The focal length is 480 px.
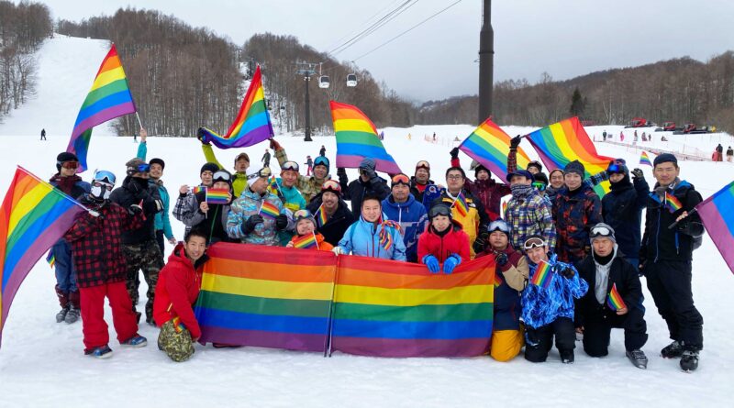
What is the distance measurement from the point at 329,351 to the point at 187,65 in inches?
2891

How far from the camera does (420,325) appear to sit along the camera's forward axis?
4.66 meters

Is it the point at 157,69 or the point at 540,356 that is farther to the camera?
the point at 157,69

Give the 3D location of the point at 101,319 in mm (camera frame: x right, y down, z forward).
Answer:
(-2517, 1096, 4504)

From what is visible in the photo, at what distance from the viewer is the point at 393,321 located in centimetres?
468

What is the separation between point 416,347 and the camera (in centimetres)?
461

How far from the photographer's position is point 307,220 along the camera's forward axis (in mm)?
4902

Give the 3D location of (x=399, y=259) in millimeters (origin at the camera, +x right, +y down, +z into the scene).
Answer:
(334, 574, 4875)

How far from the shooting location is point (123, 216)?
478 centimetres

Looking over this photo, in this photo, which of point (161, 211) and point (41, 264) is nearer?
point (161, 211)

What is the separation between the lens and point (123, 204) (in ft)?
16.9

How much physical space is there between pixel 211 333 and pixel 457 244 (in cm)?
260

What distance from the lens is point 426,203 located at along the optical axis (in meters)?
6.11

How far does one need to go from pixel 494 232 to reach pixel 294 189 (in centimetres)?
247

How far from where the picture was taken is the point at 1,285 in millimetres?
4078

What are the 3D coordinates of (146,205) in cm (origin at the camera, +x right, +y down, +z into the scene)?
(-240, 2, 517)

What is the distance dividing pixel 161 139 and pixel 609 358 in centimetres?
3259

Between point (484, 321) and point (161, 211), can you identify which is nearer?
point (484, 321)

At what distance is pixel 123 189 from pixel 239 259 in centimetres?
160

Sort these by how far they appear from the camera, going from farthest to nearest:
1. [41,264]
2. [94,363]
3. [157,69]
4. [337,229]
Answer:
[157,69]
[41,264]
[337,229]
[94,363]

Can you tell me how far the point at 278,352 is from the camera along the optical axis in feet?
15.2

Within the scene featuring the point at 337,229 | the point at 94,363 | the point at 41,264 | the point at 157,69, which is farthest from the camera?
the point at 157,69

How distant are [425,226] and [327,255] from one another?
1.17 meters
